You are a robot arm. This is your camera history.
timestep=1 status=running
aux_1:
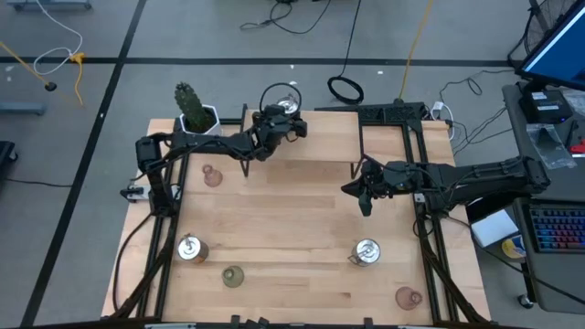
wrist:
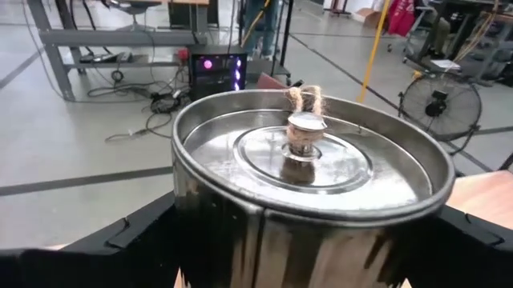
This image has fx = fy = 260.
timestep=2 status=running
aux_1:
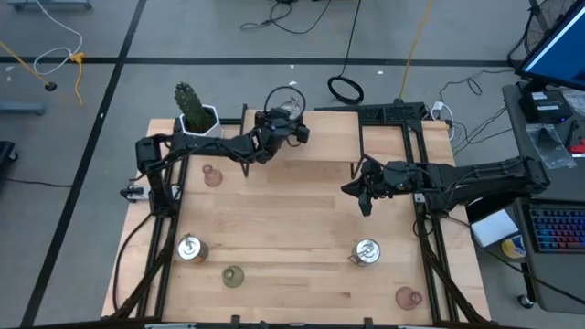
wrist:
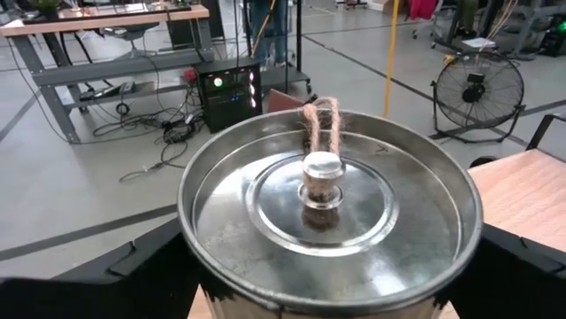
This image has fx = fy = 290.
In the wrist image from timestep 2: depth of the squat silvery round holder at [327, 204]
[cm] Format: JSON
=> {"result_cm": 9.1}
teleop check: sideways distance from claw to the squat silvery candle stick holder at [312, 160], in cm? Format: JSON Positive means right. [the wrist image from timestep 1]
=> {"right_cm": 0.9}
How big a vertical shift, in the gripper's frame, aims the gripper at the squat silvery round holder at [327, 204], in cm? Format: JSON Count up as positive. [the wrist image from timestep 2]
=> {"up_cm": 1.2}
